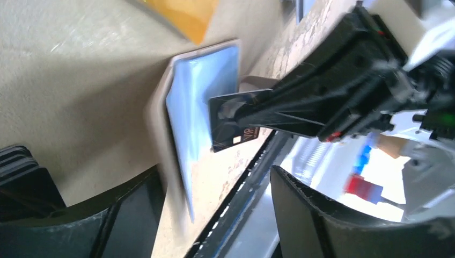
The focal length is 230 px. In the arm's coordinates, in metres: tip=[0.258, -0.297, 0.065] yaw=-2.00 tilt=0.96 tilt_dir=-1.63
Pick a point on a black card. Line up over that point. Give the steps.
Black card: at (229, 134)
Spot straight below the gripper: (158, 137)
Gap right in the image ≈ 0.073 m
Gap up in the image ≈ -0.027 m
Image right, in the arm's axes = (cos(yaw), sin(yaw)) = (cos(-2.00), sin(-2.00)) = (-0.416, -0.909)
Image up, in the arm's axes = (-sin(yaw), cos(yaw)) = (0.909, -0.416)
Move = gap right · image right + gap up · image up = 0.073 · (-0.416, -0.909) + (-0.027) · (0.909, -0.416) = (-0.055, -0.055) m
Target = tip + move = (0.258, -0.297) + (-0.055, -0.055) = (0.203, -0.352) m
Length of the move = √((-0.055)² + (-0.055)²) = 0.078 m
Lined up before moving (within 0.02 m)? 0.078 ≥ 0.02, so no
